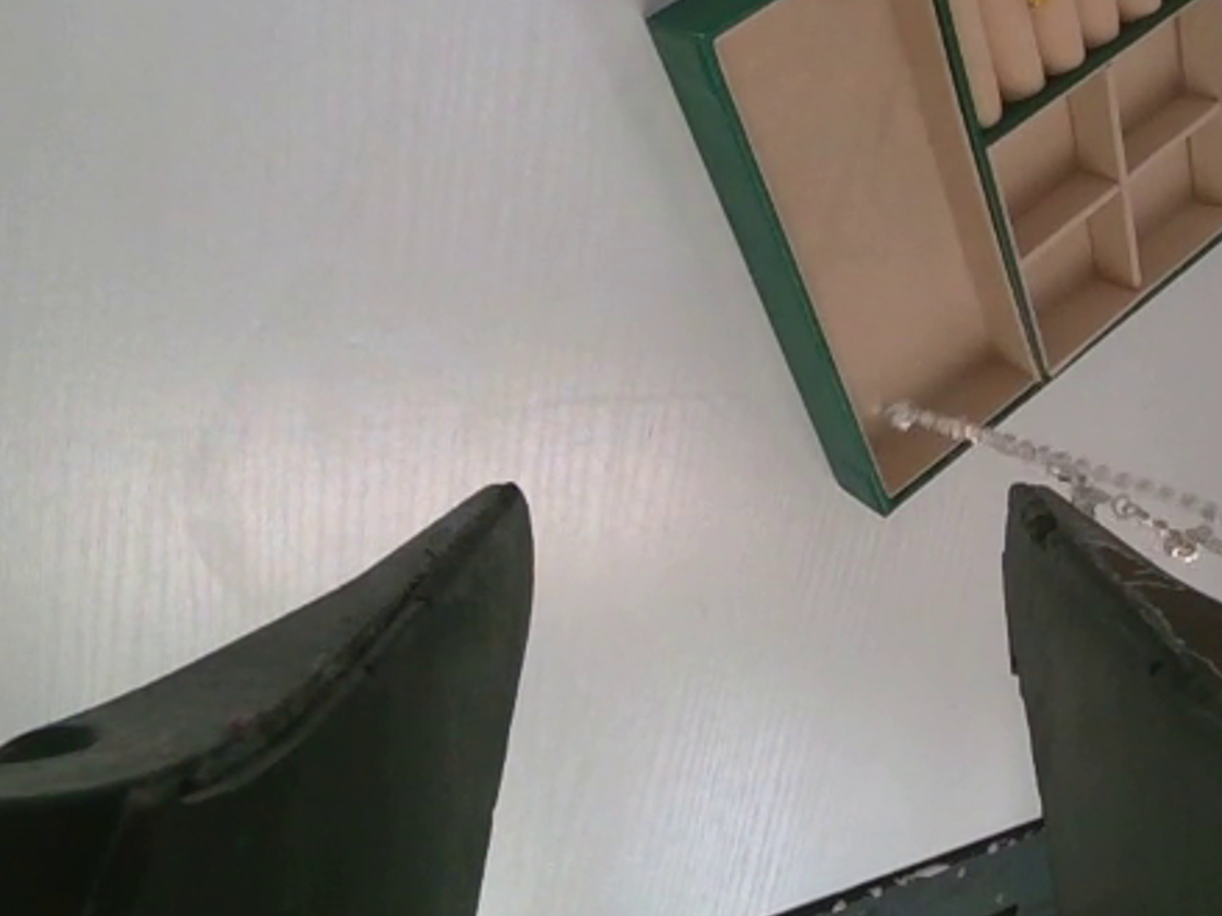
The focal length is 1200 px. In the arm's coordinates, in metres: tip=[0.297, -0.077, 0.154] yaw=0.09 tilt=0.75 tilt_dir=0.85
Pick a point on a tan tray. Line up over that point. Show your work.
Tan tray: pixel (789, 288)
Where the gripper would land: (395, 231)
Gap right in the image ~ 0.095 m
Gap up in the image ~ -0.029 m
Image right, in the arm's axes = (cos(yaw), sin(yaw)) = (cos(0.09), sin(0.09)) = (0.996, 0.090)
Image up, in the arm's axes = (-sin(yaw), cos(yaw)) = (-0.090, 0.996)
Move = gap right * image right + gap up * image up = 0.095 * (0.996, 0.090) + (-0.029) * (-0.090, 0.996) = (0.097, -0.020) m
Goal = tip + move = (0.297, -0.077) + (0.097, -0.020) = (0.394, -0.097) m
Distance to move = sqrt(0.097**2 + (-0.020)**2) = 0.099 m
Lined up to begin with (within 0.02 m)? 0.099 >= 0.02, so no
